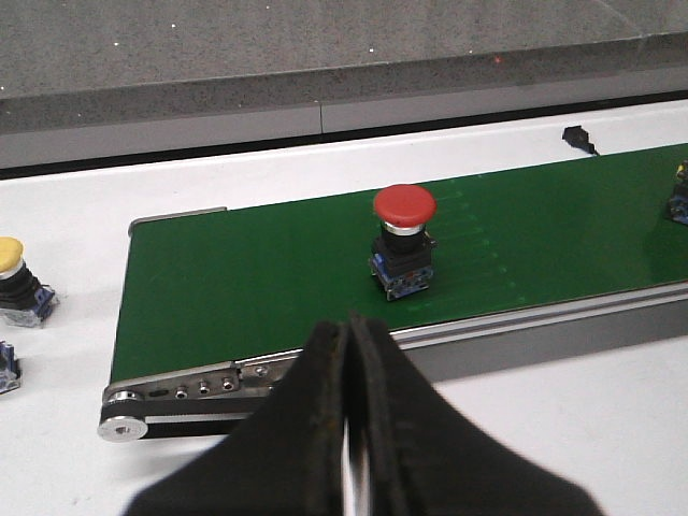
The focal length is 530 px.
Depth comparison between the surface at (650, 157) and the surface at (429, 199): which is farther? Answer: The surface at (650, 157)
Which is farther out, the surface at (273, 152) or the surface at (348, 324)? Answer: The surface at (273, 152)
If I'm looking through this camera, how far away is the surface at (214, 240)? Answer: 41.8 cm
